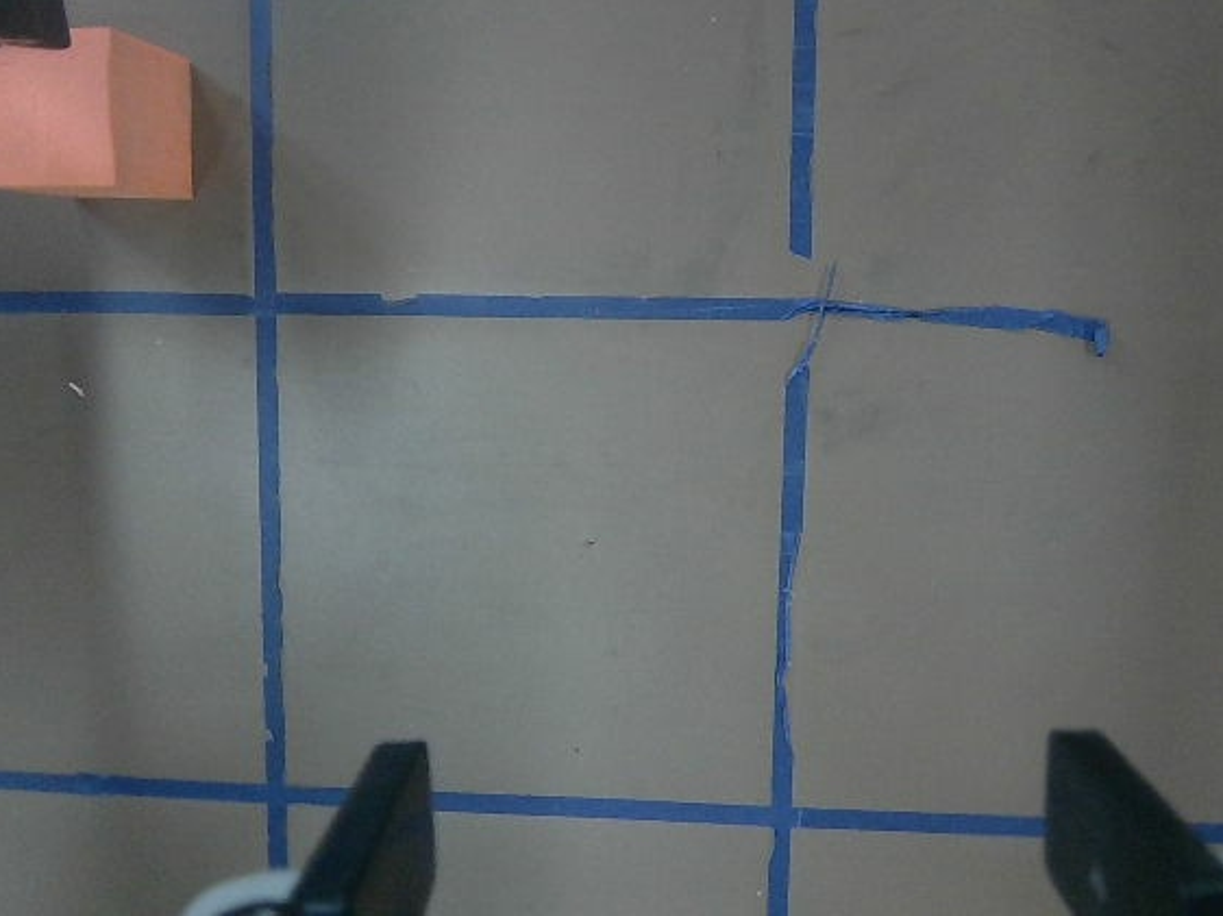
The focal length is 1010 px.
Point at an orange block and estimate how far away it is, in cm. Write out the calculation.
Pixel: (90, 120)
Edge pixels: (84, 29), (84, 196)
Apparent size = 196 - 29 = 167 px
Actual size ≈ 6.6 cm
Distance from the camera = focal length * actual size / apparent size = 1010 * 6.6 / 167 = 39.9 cm
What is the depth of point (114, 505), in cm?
48.4
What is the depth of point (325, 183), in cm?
46.2
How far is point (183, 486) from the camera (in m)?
0.48
